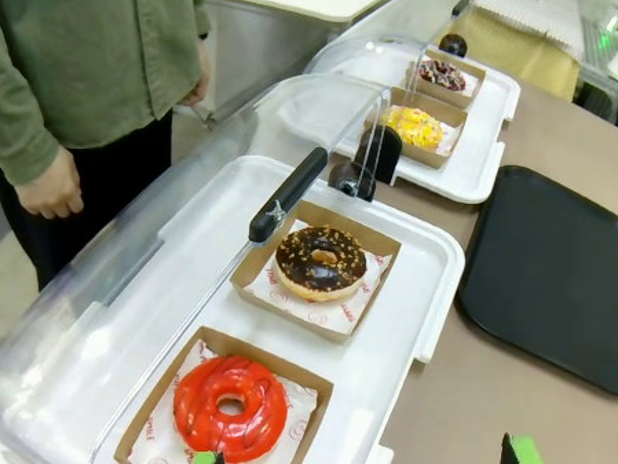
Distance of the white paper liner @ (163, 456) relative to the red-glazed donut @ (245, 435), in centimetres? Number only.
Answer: 7.3
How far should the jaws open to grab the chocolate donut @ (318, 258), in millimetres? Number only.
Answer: 94
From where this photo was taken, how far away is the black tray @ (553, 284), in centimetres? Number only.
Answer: 58.8
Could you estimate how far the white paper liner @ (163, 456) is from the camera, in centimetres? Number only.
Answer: 38.3
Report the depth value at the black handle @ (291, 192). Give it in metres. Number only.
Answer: 0.303
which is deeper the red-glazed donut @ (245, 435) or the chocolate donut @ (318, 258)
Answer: chocolate donut
